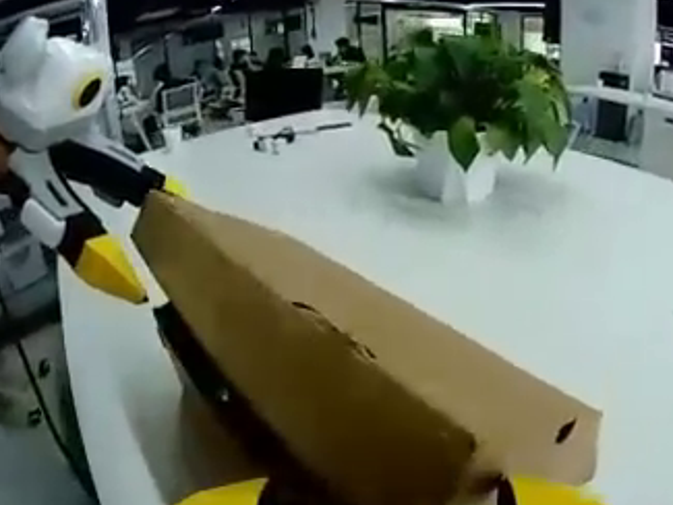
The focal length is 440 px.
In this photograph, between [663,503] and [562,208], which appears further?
[562,208]

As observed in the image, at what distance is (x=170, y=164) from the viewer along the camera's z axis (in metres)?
1.234

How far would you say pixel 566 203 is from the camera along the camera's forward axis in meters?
0.692

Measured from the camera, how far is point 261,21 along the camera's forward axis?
609.8 centimetres

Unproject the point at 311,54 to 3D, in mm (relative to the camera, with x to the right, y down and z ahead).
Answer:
(-430, -3001, 6148)

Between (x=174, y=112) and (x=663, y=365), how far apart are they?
5.226m

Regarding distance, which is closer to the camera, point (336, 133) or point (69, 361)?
point (69, 361)

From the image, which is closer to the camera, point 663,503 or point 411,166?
point 663,503

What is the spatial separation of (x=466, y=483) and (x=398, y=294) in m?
0.395

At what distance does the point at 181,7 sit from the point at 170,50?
720 millimetres

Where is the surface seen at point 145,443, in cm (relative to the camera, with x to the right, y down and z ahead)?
(-16.3, 15.4, 31.4)

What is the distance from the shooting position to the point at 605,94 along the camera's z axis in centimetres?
282.5

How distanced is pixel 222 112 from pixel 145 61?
1.878 meters

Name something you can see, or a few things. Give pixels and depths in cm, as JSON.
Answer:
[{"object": "potted green plant", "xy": [464, 104], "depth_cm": 59.7}]

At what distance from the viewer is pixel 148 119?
4939mm

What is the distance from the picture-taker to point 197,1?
5694 millimetres

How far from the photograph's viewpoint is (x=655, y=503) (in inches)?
8.01

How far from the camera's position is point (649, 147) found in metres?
2.426
